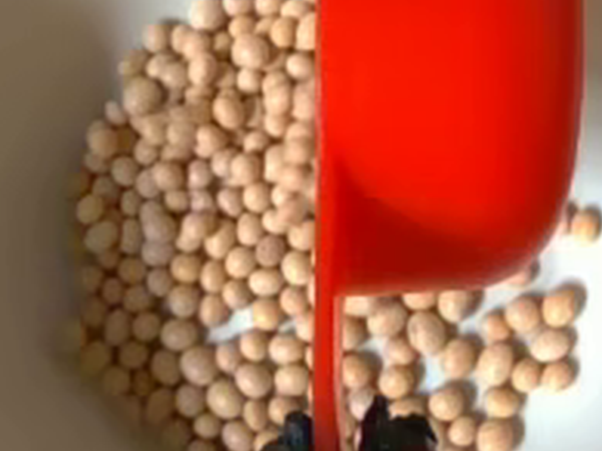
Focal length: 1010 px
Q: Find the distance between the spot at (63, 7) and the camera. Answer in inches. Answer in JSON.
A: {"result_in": 8.0}
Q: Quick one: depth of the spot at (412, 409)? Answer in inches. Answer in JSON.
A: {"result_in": 7.9}
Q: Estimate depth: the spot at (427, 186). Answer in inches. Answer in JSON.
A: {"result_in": 4.0}
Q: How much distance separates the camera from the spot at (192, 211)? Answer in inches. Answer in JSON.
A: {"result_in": 8.4}
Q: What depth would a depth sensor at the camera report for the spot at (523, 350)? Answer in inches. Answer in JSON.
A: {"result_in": 7.8}
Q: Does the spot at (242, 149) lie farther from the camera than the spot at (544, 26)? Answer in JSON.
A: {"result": true}
